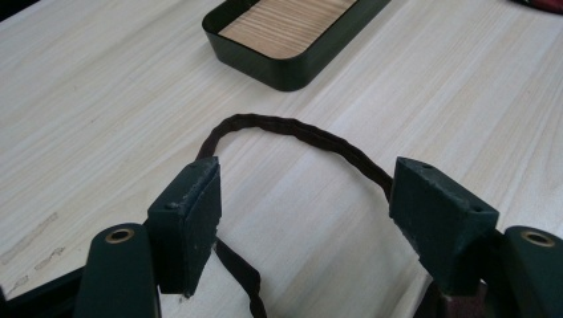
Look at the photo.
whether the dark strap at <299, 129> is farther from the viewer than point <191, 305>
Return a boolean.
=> true
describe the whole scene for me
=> A long, dark fabric strap lies in a curve between the two dark gripper fingers. Behind it is a shallow dark green tray with a light brown, slatted-looking inside. Part of a dark reddish item shows at the top right corner.
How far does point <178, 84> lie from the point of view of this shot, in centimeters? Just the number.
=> 23.6
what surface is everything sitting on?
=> A pale tabletop with a light wood-grain look.
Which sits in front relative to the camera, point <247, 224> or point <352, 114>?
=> point <247, 224>
